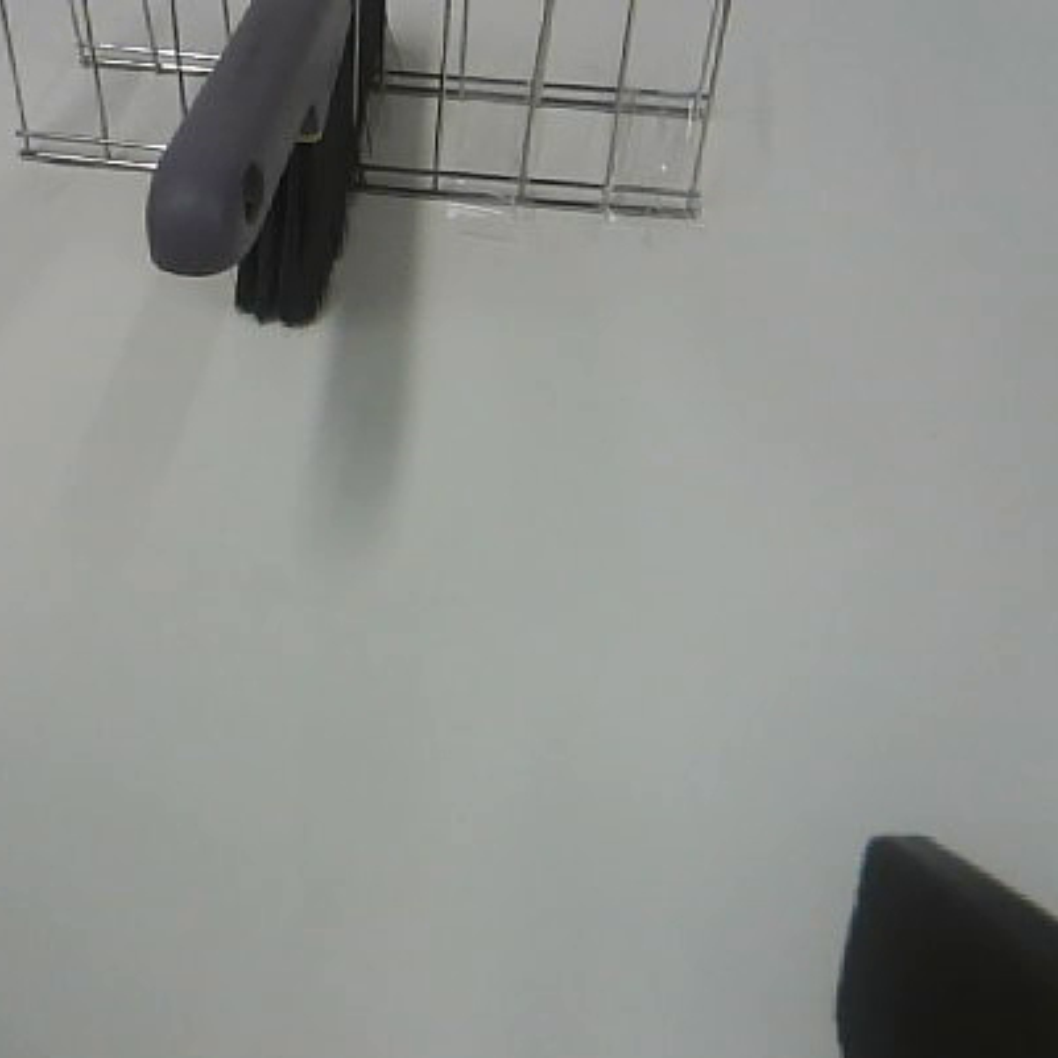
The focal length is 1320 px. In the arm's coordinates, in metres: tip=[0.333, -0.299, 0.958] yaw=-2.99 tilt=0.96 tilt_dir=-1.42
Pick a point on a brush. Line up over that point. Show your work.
Brush: at (249, 149)
Where the gripper would land: below the picture
Offset right in the picture ≈ -0.034 m
Offset up in the picture ≈ 0.272 m
Picture right, in the arm's axes = (cos(yaw), sin(yaw)) = (cos(-2.99), sin(-2.99)) = (-0.989, -0.151)
Picture up, in the arm's axes = (-sin(yaw), cos(yaw)) = (0.151, -0.989)
Move = offset right × picture right + offset up × picture up = -0.034 × (-0.989, -0.151) + 0.272 × (0.151, -0.989) = (0.075, -0.264) m
New position = tip + move = (0.333, -0.299) + (0.075, -0.264) = (0.408, -0.563) m
Length of the move = √(0.075² + (-0.264)²) = 0.274 m
Lined up to begin with (within 0.02 m)? 0.274 ≥ 0.02, so no
